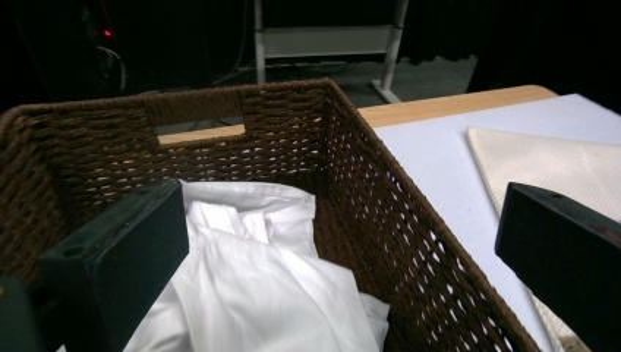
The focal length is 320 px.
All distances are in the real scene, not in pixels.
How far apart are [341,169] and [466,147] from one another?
0.23 meters

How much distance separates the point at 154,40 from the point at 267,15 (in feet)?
1.72

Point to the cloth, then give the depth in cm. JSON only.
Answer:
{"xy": [249, 294], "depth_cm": 17.9}

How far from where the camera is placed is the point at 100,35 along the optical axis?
1.44m

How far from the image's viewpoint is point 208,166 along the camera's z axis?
318mm

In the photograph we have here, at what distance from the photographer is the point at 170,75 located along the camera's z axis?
1502 mm

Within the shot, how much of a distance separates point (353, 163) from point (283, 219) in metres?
0.09

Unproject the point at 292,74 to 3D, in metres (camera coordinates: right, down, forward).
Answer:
(-0.111, -0.610, 1.898)

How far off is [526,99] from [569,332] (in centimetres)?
45.1

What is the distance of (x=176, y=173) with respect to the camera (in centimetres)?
31.0

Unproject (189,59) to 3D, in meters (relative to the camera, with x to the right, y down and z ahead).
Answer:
(-0.545, -0.526, 1.425)

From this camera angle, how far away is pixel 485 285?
0.15 meters

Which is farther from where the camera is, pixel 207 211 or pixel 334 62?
pixel 334 62

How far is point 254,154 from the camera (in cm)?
32.8

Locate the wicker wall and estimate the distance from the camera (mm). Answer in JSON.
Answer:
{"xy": [396, 220], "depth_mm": 220}

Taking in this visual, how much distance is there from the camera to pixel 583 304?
0.07 metres

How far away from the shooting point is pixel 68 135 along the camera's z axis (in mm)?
255

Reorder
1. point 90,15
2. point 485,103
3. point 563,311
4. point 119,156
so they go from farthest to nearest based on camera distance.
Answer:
point 90,15, point 485,103, point 119,156, point 563,311

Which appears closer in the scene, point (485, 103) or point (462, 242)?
point (462, 242)
